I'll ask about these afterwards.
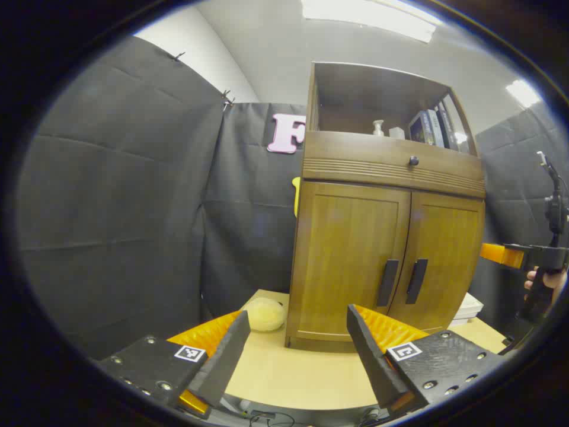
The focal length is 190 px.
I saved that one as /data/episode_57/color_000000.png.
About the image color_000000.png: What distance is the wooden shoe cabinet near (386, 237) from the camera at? roughly 35 centimeters
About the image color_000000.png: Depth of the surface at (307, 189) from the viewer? roughly 39 centimeters
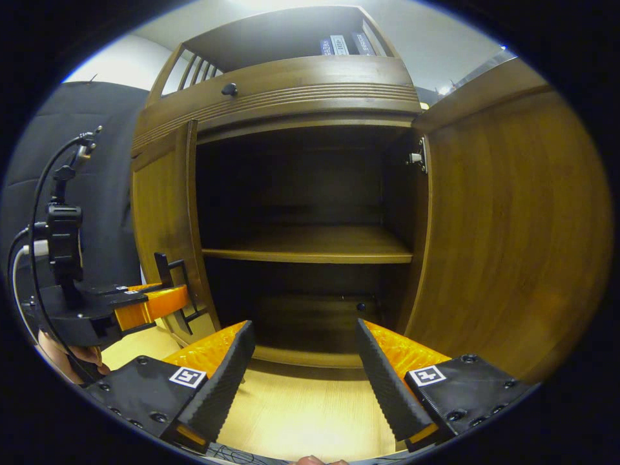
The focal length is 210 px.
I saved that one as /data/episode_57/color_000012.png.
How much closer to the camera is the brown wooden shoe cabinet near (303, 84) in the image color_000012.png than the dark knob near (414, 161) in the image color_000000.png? 8 centimeters
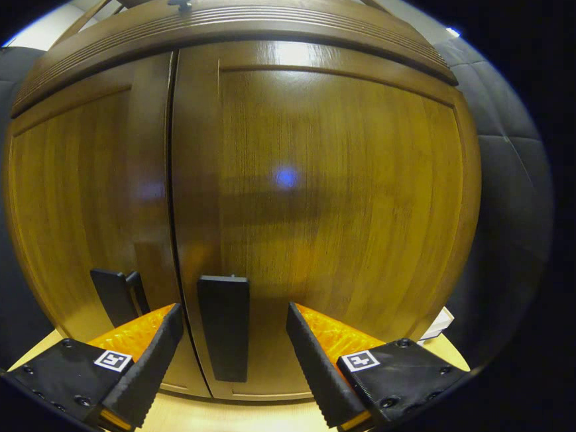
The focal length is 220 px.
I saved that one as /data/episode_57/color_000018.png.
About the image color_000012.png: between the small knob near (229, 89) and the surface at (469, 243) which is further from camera the small knob near (229, 89)
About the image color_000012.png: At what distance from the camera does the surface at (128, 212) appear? roughly 70 centimeters
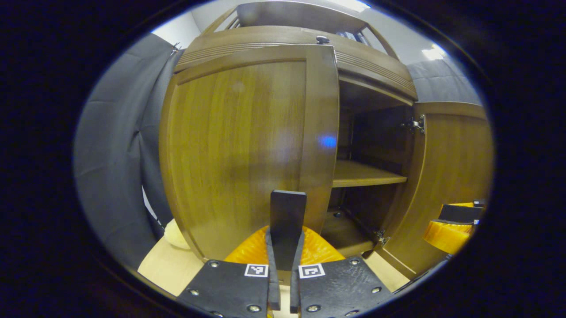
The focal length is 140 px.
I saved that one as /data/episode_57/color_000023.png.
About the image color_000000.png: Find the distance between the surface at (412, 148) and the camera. roughly 32 centimeters
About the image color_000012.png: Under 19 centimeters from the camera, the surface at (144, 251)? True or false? false
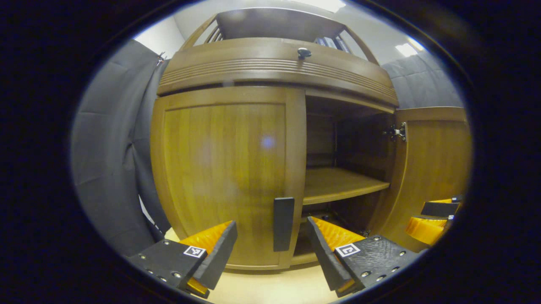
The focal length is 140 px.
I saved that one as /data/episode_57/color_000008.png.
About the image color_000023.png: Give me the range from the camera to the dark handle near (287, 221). roughly 13 centimeters
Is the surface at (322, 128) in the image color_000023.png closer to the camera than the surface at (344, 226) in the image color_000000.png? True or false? true
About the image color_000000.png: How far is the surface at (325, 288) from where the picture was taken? roughly 39 centimeters
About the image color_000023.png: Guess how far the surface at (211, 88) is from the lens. roughly 18 centimeters
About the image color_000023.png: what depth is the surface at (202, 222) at roughly 23 centimeters
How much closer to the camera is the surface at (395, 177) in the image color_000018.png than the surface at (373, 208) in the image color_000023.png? 28 centimeters
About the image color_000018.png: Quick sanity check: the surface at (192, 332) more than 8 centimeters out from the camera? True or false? true
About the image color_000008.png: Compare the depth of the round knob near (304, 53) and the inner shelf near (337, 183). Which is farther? the inner shelf
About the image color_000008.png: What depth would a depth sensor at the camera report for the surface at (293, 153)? roughly 22 centimeters
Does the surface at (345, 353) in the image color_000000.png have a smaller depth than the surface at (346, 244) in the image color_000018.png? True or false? false
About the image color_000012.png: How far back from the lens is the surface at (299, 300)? roughly 66 centimeters
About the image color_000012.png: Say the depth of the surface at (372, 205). roughly 61 centimeters
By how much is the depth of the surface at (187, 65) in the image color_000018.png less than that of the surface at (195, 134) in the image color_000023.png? 10 centimeters
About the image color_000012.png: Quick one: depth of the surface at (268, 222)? roughly 67 centimeters
